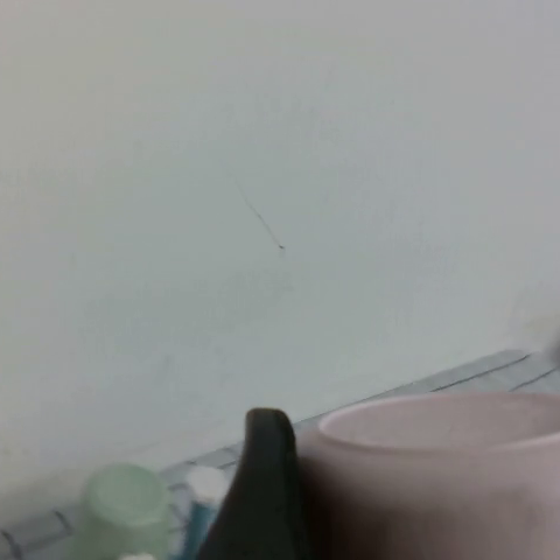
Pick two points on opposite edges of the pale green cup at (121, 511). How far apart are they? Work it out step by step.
Physical size ≈ 6.0 cm
Opposite edges: (79, 511), (168, 513)
Size in pixels = sqrt((168 - 79)^2 + (513 - 511)^2) = 89 px
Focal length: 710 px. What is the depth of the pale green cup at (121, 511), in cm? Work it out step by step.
Depth = focal length * physical size / size in pixels = 710 * 6.0 / 89 = 47.9 cm
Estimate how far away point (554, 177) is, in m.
0.851
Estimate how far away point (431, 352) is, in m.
0.889
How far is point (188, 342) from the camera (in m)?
0.651
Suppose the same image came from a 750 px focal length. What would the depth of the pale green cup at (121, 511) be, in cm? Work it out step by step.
Depth = focal length * physical size / size in pixels = 750 * 6.0 / 89 = 50.6 cm
